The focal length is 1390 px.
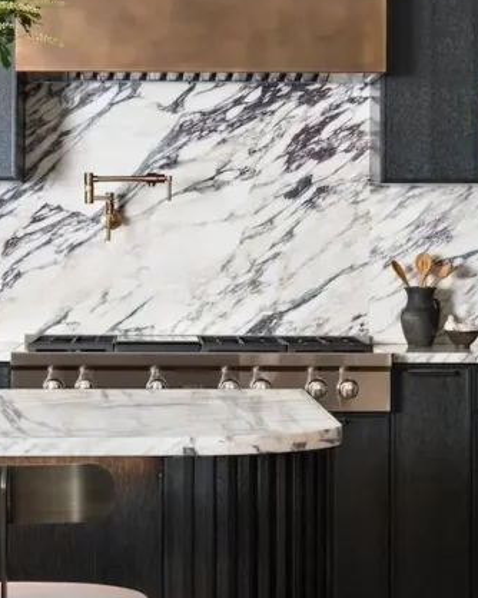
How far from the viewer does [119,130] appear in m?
5.14

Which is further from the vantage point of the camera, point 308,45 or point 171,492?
point 308,45

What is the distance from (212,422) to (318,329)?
2.67 meters

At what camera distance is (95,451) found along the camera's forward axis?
230cm

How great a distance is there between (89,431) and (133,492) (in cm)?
23

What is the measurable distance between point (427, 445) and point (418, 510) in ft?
0.70

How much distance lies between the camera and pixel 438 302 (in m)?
5.01

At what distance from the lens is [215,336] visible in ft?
16.7

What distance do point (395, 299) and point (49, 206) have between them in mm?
1329

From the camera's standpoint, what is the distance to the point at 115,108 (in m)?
5.14

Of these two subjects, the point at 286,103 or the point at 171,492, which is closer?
the point at 171,492

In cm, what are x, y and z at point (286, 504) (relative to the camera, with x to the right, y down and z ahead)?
(8, 36, 249)

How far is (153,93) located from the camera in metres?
5.15

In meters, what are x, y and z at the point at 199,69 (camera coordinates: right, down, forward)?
(-0.13, -0.79, 4.75)

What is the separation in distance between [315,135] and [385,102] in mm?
396

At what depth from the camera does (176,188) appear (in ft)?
16.9

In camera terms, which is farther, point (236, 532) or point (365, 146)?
point (365, 146)

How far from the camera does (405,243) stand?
517 cm

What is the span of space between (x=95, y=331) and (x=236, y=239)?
626 mm

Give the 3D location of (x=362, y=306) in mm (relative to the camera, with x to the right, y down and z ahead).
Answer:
(459, 29, 5185)

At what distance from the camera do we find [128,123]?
203 inches
